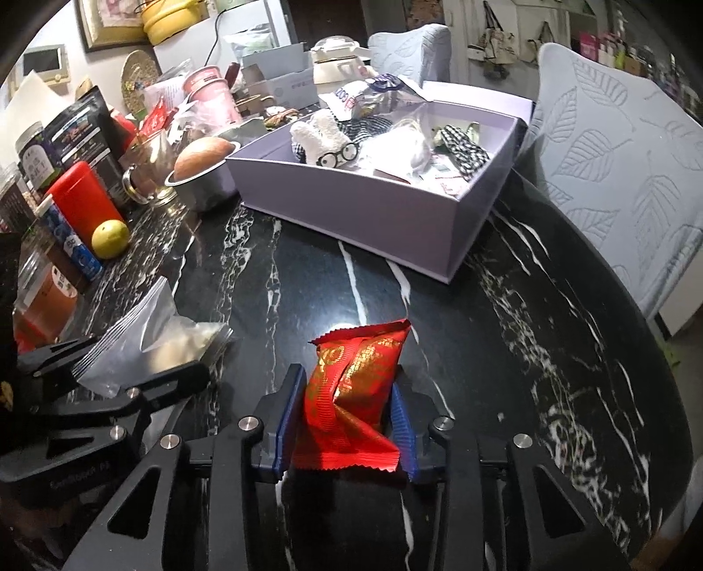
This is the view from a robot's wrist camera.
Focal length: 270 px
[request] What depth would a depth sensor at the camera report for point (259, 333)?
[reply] Roughly 15.9 centimeters.
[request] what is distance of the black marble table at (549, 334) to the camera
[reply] Roughly 12.4 centimeters.
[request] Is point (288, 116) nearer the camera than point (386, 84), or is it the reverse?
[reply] Point (386, 84).
